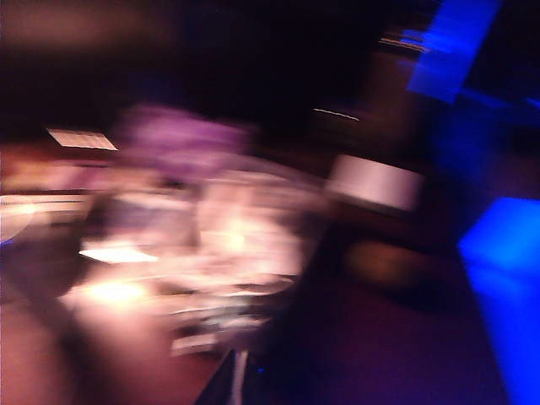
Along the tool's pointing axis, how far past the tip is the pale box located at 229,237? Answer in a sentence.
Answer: It's 12.5 in.
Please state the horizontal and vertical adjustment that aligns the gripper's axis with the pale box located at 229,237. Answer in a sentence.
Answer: To center the pale box located at 229,237 on the tool axis, the gripper moves 2.0 in left and 7.1 in down.
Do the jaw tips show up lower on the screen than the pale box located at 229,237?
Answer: Yes.
